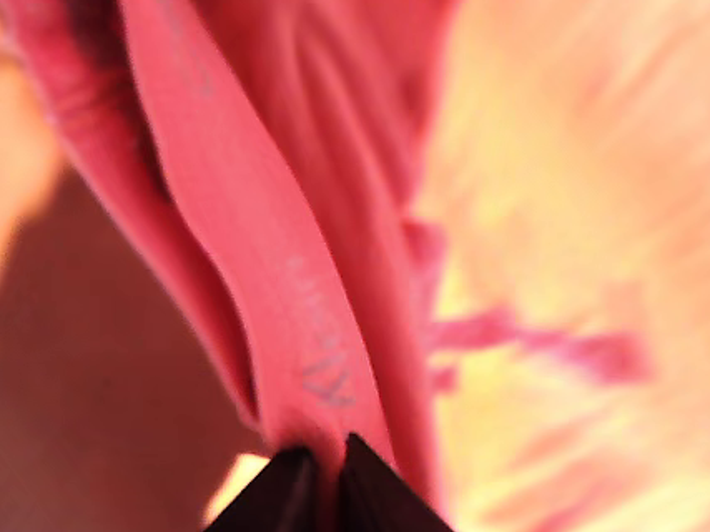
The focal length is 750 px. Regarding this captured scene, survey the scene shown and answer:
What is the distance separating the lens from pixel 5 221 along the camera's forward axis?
191mm

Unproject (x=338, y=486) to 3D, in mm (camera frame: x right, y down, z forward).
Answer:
(-3, 34, 116)

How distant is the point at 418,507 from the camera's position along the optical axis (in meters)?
0.101

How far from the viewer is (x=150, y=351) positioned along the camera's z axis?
0.201m

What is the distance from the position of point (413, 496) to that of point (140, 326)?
11.7 centimetres

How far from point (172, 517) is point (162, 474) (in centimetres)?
1.3

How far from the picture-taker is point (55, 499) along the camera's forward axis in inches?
8.07

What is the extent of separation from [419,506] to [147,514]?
132mm

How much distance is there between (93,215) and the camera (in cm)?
19.3

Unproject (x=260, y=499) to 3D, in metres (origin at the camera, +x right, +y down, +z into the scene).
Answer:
(-0.013, 0.032, 0.102)

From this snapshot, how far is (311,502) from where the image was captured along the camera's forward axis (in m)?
0.115

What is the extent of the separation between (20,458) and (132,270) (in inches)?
2.42

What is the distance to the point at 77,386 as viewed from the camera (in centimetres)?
20.1

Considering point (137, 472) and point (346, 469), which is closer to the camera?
point (346, 469)

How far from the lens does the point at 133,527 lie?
20.9cm

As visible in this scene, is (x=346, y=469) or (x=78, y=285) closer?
(x=346, y=469)

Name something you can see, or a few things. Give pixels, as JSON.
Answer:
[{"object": "underwear", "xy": [236, 230]}]
